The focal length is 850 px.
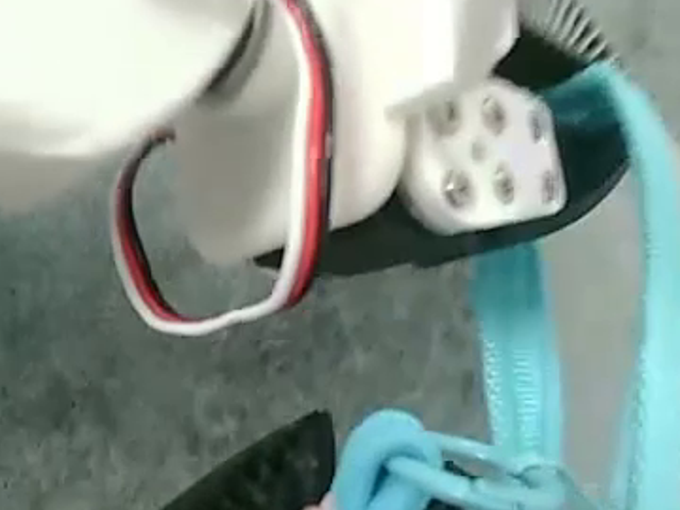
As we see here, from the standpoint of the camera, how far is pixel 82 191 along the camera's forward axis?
0.257 metres

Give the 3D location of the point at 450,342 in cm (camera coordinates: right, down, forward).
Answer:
(3.4, 2.7, 26.3)

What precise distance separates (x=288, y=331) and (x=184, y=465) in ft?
0.159

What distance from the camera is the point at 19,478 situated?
236 millimetres

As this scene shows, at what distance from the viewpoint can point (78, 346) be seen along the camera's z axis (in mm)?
246

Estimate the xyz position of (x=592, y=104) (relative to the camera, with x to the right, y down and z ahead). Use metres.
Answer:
(0.045, -0.027, 0.152)

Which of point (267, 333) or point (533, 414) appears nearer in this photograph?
point (533, 414)

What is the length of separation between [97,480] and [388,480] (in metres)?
0.150

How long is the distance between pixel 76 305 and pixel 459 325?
0.113 meters

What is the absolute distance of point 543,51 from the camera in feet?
0.489

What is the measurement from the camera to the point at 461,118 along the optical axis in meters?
0.119

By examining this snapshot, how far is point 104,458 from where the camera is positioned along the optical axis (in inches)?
9.46

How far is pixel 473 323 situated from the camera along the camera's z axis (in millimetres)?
265

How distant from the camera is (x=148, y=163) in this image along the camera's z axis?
264mm

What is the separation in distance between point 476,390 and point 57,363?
0.123m

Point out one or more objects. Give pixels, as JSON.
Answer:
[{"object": "small metal slider", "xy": [524, 486]}]

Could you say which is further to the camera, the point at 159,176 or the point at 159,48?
the point at 159,176

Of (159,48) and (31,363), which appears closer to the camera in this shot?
(159,48)
